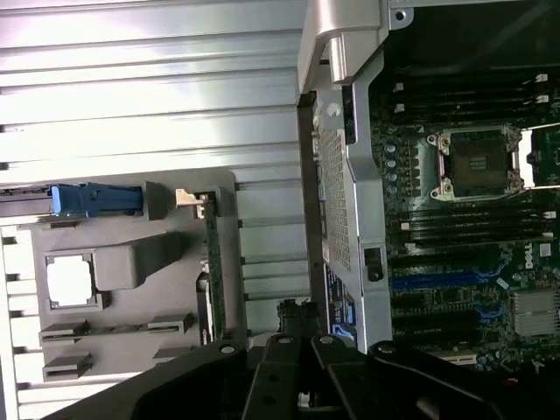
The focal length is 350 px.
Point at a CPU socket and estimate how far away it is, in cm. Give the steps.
Pixel: (479, 157)
Edge pixels: (436, 166), (518, 161)
Apparent span = √((518 − 436)² + (166 − 161)²) = 82 px
True span ≈ 8.4 cm
Distance from the camera = focal length × true span ÷ apparent span = 350 × 8.4 ÷ 82 = 35.9 cm
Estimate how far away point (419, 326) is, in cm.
35.6
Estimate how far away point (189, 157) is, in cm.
36.7
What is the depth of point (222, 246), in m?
0.36
